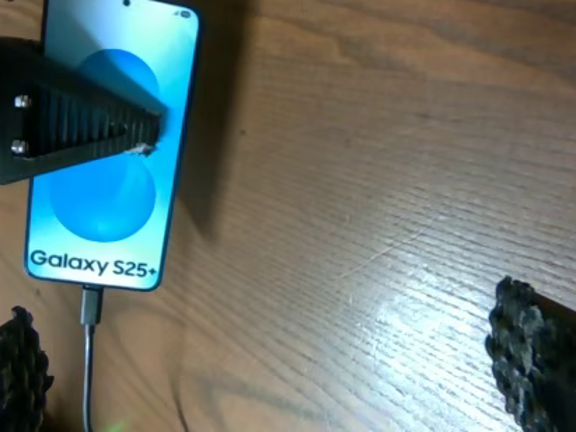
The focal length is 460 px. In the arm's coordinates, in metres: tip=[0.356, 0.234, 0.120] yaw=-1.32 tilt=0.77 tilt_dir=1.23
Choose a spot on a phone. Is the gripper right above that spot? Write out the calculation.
Phone: pixel (122, 37)
Where the gripper would land: (443, 252)
Error right in the image ≈ -0.130 m
Error up in the image ≈ 0.098 m
Image right, in the arm's axes = (cos(yaw), sin(yaw)) = (cos(-1.32), sin(-1.32)) = (0.248, -0.969)
Image up, in the arm's axes = (-sin(yaw), cos(yaw)) = (0.969, 0.248)
Move = error right × image right + error up × image up = -0.130 × (0.248, -0.969) + 0.098 × (0.969, 0.248) = (0.063, 0.150) m
Target = tip + move = (0.356, 0.234) + (0.063, 0.150) = (0.419, 0.384) m
Length of the move = √(0.063² + 0.150²) = 0.163 m
Lined up (within 0.02 m)? 0.163 ≥ 0.02, so no
